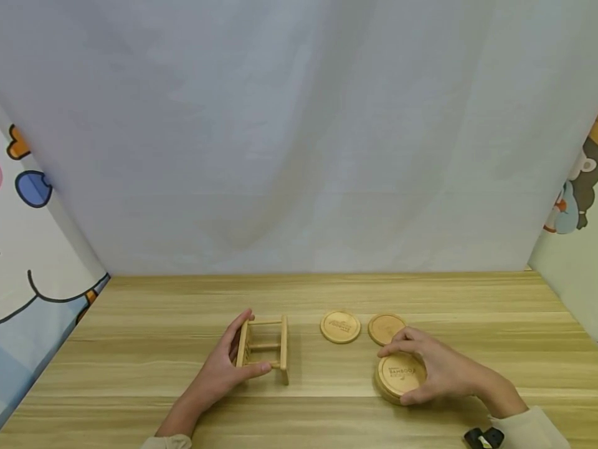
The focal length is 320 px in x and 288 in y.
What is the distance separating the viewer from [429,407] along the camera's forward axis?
48.6cm

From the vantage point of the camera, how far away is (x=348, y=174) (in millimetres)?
620

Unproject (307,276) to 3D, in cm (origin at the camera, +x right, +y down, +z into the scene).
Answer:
(1.9, 13.5, 74.5)

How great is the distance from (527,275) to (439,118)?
456 mm

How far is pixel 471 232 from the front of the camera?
684 mm

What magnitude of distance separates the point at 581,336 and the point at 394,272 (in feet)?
1.16

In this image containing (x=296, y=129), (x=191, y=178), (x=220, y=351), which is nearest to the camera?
(x=220, y=351)

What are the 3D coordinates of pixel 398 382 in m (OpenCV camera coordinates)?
(0.155, 0.272, 0.488)

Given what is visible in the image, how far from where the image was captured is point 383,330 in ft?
1.97

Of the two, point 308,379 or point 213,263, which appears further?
point 213,263

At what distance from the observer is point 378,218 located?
26.35 inches

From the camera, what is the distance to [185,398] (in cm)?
46.1

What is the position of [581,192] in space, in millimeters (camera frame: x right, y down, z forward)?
(526, -65, 577)

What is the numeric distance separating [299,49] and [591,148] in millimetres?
540

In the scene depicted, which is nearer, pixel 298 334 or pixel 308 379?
pixel 308 379

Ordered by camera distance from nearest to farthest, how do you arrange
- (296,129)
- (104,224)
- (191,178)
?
(296,129)
(191,178)
(104,224)

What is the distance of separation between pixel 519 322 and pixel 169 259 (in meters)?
0.76

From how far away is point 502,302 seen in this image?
0.64 m

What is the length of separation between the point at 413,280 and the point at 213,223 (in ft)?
1.54

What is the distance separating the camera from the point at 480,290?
67.1 cm

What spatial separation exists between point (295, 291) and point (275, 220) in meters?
0.18

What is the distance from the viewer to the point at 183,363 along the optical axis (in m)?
0.59

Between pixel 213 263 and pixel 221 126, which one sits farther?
pixel 213 263
